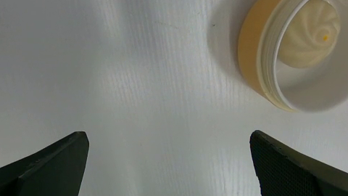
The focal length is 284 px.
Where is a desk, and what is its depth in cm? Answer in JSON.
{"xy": [111, 36], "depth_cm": 22.7}
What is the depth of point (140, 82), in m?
0.25
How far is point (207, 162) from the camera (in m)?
0.30
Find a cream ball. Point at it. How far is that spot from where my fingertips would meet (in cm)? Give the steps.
Where the fingertips would meet: at (166, 138), depth: about 14.9 cm
Cream ball: at (309, 36), depth: about 22.2 cm
Ahead = object depth - fingertip depth = 22.2 - 14.9 = 7.3 cm
Right of the fingertips: about 11.4 cm
Down from the fingertips: about -7.1 cm
Total distance = sqrt(ahead^2 + right^2 + down^2) = sqrt(7.3^2 + 11.4^2 + (-7.1)^2) = 15.3 cm
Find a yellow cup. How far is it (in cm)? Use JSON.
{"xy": [255, 43], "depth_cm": 22.7}
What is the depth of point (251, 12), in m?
0.24
